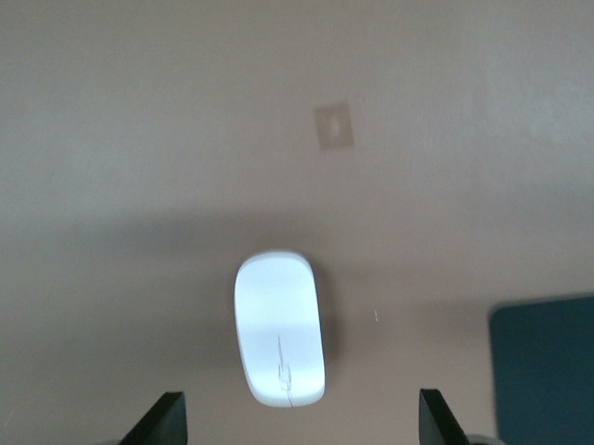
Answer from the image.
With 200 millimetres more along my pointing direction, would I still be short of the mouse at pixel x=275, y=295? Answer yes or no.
No
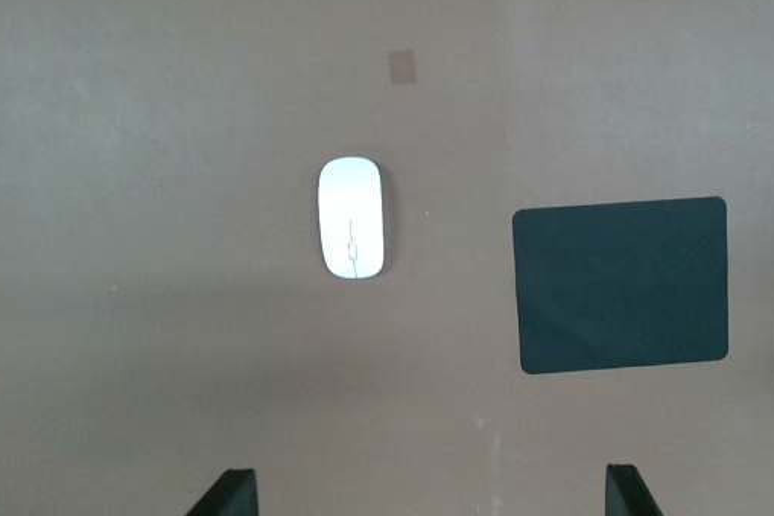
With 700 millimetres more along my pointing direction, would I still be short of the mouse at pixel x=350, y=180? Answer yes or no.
No
